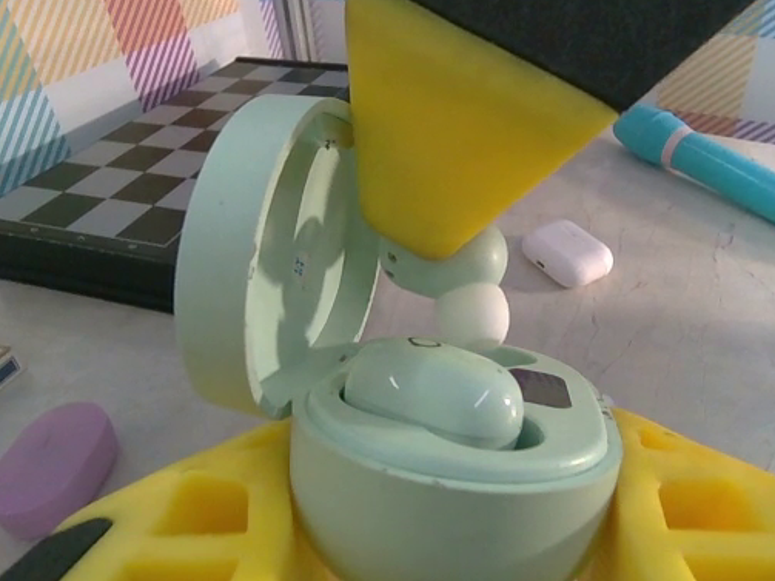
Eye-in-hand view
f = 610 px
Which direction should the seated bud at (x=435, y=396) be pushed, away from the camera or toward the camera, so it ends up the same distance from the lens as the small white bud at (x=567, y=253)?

Away from the camera

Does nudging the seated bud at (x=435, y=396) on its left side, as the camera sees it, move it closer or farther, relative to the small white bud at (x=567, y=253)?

Closer

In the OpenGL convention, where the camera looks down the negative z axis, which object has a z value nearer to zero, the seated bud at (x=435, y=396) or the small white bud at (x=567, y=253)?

The seated bud

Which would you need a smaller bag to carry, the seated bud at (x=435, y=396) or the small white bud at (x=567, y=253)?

The seated bud

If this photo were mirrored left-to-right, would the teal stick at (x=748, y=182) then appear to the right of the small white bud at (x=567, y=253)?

No

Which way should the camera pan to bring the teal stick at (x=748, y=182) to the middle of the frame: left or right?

Right

